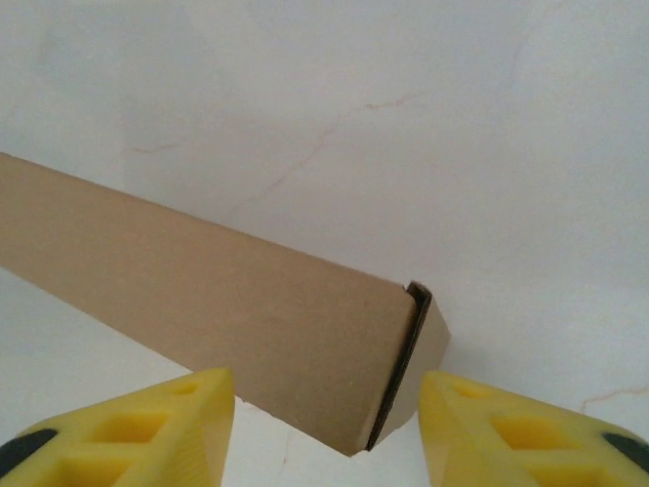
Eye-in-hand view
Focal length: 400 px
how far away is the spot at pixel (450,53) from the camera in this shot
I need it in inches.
12.8
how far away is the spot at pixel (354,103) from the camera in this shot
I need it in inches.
13.4
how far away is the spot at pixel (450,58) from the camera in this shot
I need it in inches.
12.8
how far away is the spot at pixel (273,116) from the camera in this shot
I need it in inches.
14.4
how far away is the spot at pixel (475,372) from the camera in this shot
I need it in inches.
10.0
